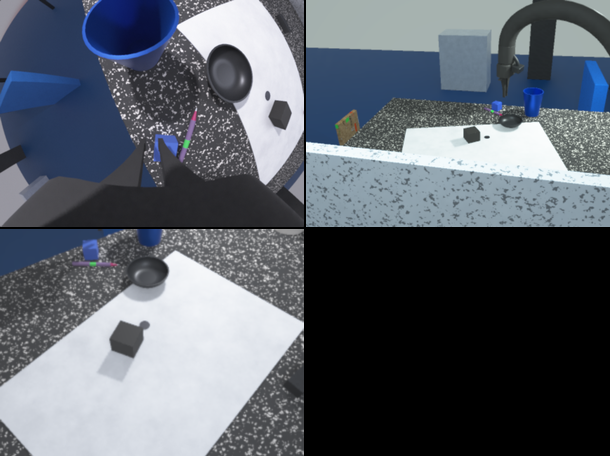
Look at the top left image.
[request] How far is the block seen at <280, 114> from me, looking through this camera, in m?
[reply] 0.141 metres
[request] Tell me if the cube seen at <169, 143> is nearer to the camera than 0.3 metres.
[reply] yes
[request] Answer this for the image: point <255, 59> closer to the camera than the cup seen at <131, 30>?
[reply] no
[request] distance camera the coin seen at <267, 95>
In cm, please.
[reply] 16.7 centimetres
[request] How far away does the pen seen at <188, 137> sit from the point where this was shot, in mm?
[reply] 182 millimetres
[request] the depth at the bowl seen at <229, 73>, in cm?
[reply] 16.4 centimetres
